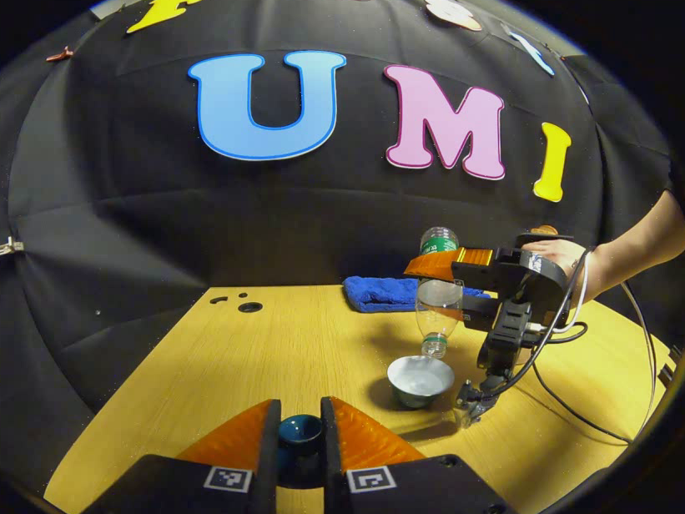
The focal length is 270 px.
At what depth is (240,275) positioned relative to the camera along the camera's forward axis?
0.632m

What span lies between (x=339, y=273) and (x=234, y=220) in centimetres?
29.7

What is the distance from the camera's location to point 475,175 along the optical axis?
0.607m

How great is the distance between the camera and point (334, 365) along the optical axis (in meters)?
0.360

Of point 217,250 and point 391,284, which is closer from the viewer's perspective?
point 217,250

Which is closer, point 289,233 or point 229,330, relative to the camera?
point 229,330

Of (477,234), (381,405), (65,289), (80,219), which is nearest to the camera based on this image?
(381,405)

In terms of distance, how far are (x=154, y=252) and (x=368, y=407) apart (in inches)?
23.68

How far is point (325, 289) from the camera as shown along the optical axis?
69.3 cm

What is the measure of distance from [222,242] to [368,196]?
359mm

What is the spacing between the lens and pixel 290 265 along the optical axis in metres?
0.648

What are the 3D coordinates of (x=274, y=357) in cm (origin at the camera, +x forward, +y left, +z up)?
(37.2, 10.1, -17.5)

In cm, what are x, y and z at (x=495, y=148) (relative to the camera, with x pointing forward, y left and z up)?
(57.6, -42.1, 33.4)

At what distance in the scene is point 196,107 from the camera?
41.9cm

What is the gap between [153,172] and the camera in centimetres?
45.9

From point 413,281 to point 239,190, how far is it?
0.498 metres

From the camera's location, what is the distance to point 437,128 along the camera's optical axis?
53.2 cm

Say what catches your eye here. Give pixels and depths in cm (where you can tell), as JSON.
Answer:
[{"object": "wooden table", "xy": [278, 350], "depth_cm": 39.6}, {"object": "black cable", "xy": [571, 410]}, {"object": "white teacup", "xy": [420, 380], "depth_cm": 28.8}, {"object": "clear water bottle", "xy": [435, 304]}, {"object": "blue cloth", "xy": [383, 293], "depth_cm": 58.9}, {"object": "dark teal teacup lid", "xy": [299, 430]}]
